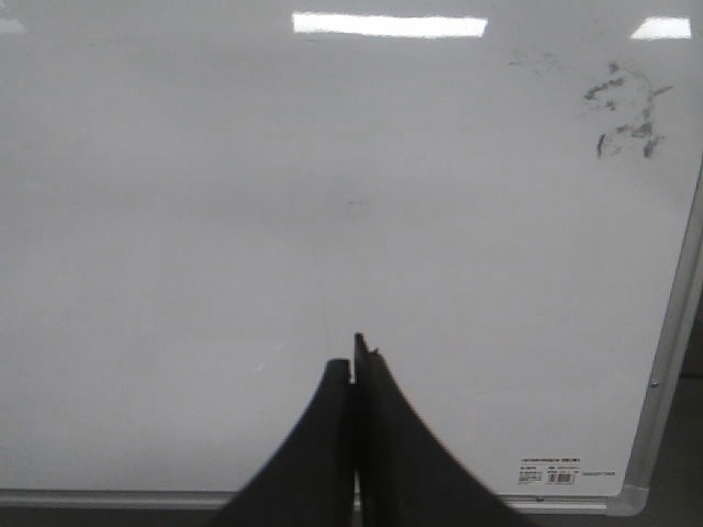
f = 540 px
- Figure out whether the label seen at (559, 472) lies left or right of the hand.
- Right
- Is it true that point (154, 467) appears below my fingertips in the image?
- Yes
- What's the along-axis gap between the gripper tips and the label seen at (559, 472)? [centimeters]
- ~24.1 centimetres
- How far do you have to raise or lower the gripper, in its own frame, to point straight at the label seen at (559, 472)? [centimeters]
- Down by 24.0 centimetres
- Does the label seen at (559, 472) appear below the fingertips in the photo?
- Yes
